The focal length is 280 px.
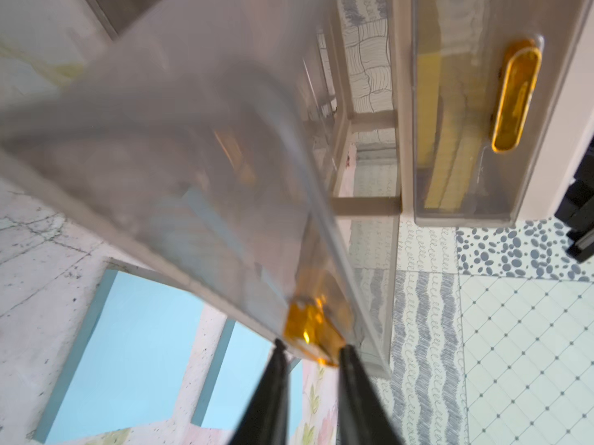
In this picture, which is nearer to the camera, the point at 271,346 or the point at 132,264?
the point at 132,264

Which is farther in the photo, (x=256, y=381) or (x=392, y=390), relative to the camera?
(x=392, y=390)

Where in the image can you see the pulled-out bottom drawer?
(164, 159)

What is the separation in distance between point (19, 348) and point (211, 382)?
0.459 ft

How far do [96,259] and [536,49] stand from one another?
23.9 cm

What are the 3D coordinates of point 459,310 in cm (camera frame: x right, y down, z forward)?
(38.5, 19.2, 63.8)

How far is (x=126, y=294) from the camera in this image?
0.171 meters

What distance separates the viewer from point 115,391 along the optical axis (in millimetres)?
168

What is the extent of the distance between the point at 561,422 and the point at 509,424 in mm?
88

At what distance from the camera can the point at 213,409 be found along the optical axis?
0.789 feet

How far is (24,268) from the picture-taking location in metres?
0.136

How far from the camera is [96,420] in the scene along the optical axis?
6.26 inches

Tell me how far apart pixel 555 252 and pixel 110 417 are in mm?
804

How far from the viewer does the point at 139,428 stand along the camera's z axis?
0.192 metres

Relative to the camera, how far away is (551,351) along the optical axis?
0.548 metres

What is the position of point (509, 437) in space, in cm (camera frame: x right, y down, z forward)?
(42.4, 40.0, 54.5)

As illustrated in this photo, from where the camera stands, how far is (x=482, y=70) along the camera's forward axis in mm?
123

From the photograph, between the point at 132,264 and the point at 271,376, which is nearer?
the point at 271,376
